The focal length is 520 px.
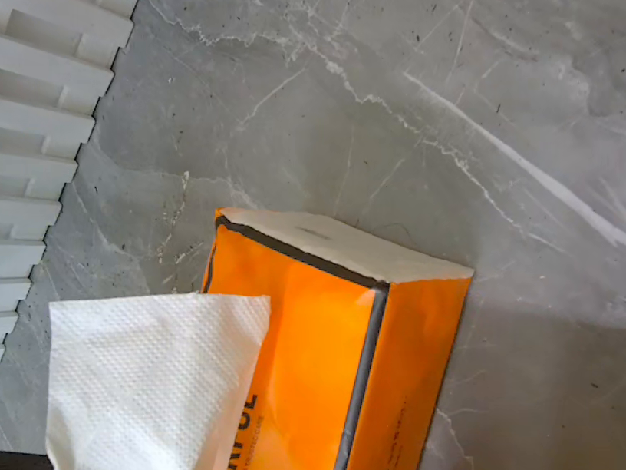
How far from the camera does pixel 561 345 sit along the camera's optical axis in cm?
19.7

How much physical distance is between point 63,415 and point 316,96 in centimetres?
18.2

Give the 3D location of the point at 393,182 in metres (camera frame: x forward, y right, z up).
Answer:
(0.252, 0.041, 0.023)

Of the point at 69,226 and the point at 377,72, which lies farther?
the point at 69,226

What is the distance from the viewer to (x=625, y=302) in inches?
7.21

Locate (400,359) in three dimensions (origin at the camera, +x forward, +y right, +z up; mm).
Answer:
(185, 33, -43)

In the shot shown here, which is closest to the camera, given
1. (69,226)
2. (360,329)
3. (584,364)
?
(360,329)

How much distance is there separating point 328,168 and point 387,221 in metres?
0.045

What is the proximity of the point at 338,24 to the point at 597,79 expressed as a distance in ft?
0.444

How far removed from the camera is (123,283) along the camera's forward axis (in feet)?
1.280

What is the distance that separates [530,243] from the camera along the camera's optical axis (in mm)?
208

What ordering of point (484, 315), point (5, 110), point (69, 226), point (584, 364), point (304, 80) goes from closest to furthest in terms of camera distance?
point (584, 364) < point (484, 315) < point (304, 80) < point (5, 110) < point (69, 226)

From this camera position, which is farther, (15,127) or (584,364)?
(15,127)

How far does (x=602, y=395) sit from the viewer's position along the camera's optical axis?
0.611 feet

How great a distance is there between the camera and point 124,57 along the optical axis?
399 millimetres

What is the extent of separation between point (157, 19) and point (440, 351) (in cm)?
28.8

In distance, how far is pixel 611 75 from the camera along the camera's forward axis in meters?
0.191

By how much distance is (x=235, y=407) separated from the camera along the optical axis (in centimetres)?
18.5

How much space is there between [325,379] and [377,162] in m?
0.117

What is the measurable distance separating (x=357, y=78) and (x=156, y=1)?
7.07 inches

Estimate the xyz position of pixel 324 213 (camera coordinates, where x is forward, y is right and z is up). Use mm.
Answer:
(278, 9, 10)

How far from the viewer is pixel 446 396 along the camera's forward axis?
22.8cm

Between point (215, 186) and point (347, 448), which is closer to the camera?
point (347, 448)
